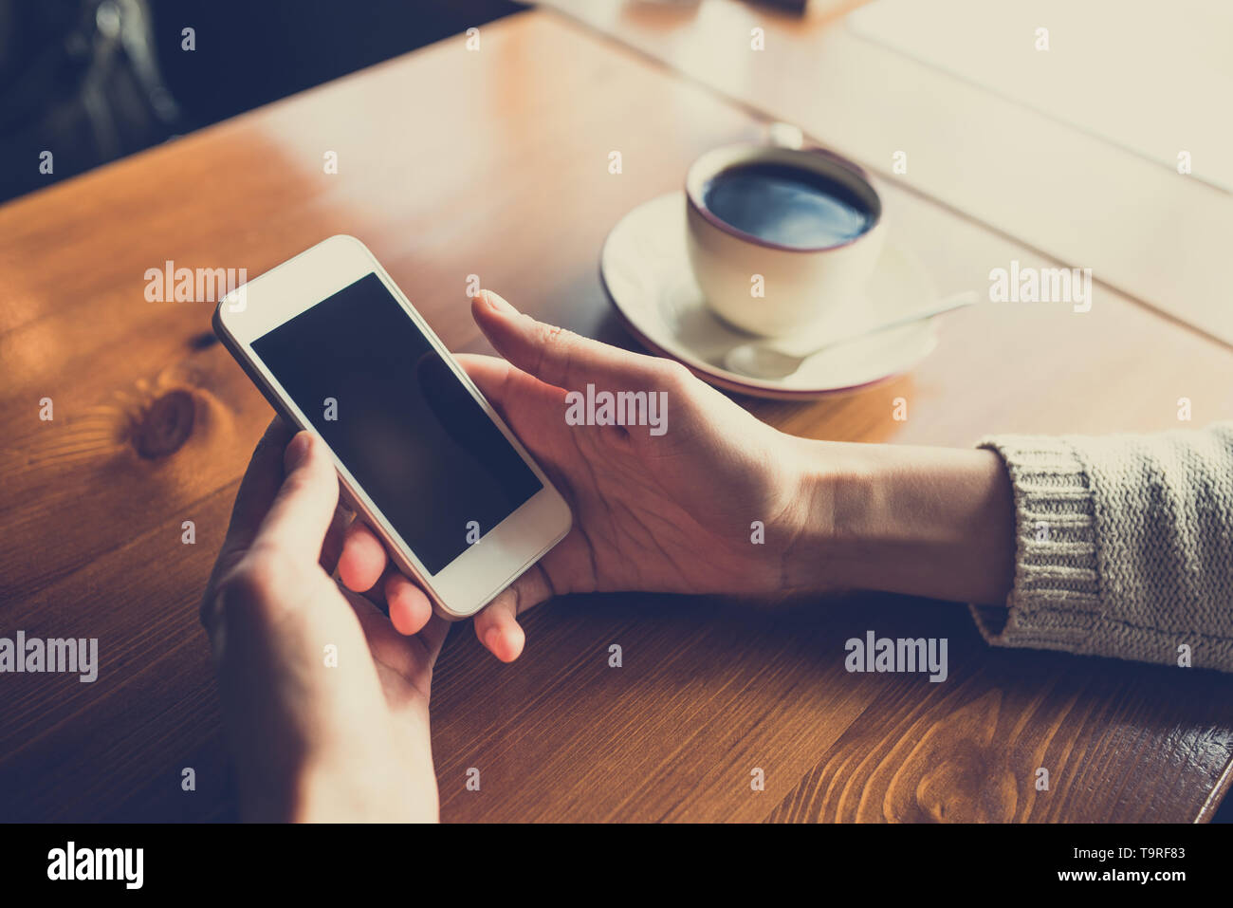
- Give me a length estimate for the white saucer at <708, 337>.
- approximately 13.8 cm
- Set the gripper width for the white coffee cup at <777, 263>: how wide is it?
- approximately 7.3 cm
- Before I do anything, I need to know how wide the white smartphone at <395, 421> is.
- approximately 5.4 cm
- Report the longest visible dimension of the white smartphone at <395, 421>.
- approximately 13.4 cm
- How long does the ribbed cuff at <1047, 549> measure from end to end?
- approximately 7.1 cm
